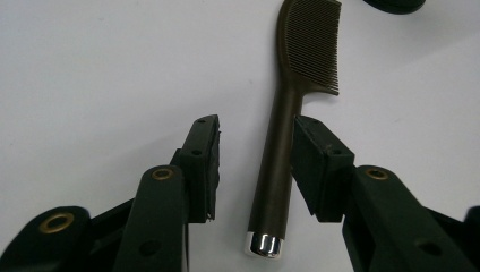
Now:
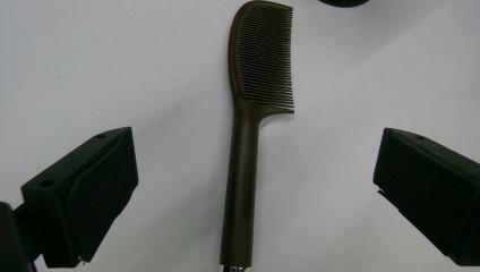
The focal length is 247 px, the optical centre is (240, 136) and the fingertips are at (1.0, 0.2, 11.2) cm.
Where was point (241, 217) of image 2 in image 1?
[278, 182]
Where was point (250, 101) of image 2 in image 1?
[296, 73]
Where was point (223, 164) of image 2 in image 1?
[260, 132]
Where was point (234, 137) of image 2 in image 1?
[277, 103]
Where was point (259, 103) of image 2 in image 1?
[305, 78]
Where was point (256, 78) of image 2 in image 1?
[303, 55]
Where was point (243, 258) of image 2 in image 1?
[276, 228]
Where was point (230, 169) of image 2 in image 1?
[269, 135]
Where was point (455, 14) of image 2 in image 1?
out of view
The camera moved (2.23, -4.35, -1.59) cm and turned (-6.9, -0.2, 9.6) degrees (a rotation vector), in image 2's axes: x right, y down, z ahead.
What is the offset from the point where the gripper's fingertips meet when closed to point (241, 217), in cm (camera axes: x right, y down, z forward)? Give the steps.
In image 1: (278, 182)
Lens distortion: small
Corrected for the turn = (278, 182) rotated by (6.9, 0.2, -9.6) degrees = (283, 145)
Disparity in y = 145 - 217 = -72 px
Pixels from centre = 145 - 136 = 9 px
Depth = (focal length * move down - pixels from centre * move ahead) / disparity = (247 * (-4.35) - 9 * (-1.59)) / (-72) = (-1074.45 - (-14.31)) / (-72) = -1060.14 / (-72) = 14.7 cm
Right of the camera = (x - centre x) * depth / focal length = (241 - 240) * 14.7 / 247 = 0.1 cm
Down from the camera = (y - centre y) * depth / focal length = (217 - 136) * 14.7 / 247 = 4.8 cm
From the fingertips = (right, down, depth) - fingertips = (0.1, 4.8, 14.7) - (1.0, 0.2, 11.2) = (-0.9, 4.6, 3.5) cm
Between the fingers? no
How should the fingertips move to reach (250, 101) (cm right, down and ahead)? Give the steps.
In image 1: (296, 73)
Lens distortion: small
Corrected for the turn = (296, 73) rotated by (6.9, 0.2, -9.6) degrees = (285, 31)
Disparity in y = 31 - 101 = -70 px
Pixels from centre = 31 - 136 = -105 px
Depth = (focal length * move down - pixels from centre * move ahead) / disparity = (247 * (-4.35) - (-105) * (-1.59)) / (-70) = (-1074.45 - 166.95) / (-70) = -1241.4 / (-70) = 17.7 cm
Right of the camera = (x - centre x) * depth / focal length = (250 - 240) * 17.7 / 247 = 0.7 cm
Down from the camera = (y - centre y) * depth / focal length = (101 - 136) * 17.7 / 247 = -2.5 cm
From the fingertips = (right, down, depth) - fingertips = (0.7, -2.5, 17.7) - (1.0, 0.2, 11.2) = (-0.3, -2.7, 6.5) cm
Between the fingers? no
